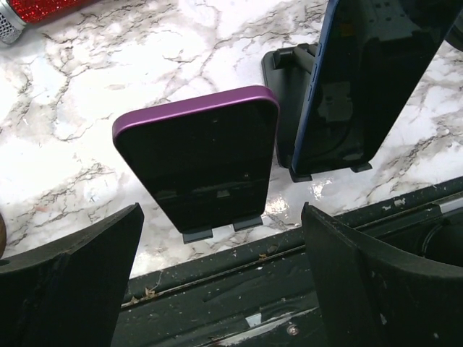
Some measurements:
Sideways move to line up with the red microphone at (18, 14), please. Tell me briefly.
16.6cm left or so.
Suppose you drive the end effector forward by 30cm. Would you still come up short of the black plastic phone stand at (286, 66)?
No.
From the tips of the fingers, how far forward along the approach axis is the red microphone at (18, 14)? Tell me briefly.
Approx. 16.5cm.
Sideways, where's the black plastic phone stand at (286, 66) compared to the fingertips? Tell me briefly.
About 5.7cm right, I think.
